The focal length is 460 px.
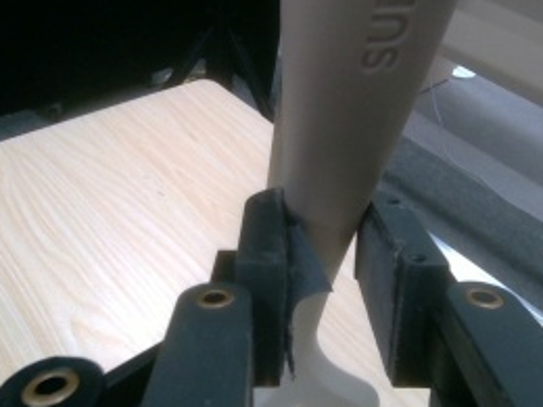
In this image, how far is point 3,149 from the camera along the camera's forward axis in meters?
0.54

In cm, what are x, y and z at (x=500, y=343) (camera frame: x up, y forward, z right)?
(-1.9, 6.0, 3.1)

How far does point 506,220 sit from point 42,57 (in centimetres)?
152.0

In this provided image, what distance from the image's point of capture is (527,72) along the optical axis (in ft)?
4.79

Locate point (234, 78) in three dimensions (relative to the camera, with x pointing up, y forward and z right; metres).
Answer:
(0.453, 1.634, -0.131)

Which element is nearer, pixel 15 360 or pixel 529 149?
pixel 15 360

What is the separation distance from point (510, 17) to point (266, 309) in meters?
1.67

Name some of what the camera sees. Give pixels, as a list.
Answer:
- beige handle [347, 78]

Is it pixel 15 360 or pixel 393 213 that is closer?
pixel 393 213

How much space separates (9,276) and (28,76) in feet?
2.67

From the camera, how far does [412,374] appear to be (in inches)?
3.16

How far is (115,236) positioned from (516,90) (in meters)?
1.51

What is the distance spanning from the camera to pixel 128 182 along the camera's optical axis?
0.53 m

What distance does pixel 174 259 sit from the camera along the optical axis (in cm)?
45.7

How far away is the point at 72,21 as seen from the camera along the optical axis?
3.514 feet

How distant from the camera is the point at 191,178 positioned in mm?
543

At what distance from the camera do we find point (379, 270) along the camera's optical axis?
0.284 feet

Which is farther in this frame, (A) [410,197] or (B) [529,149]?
(B) [529,149]
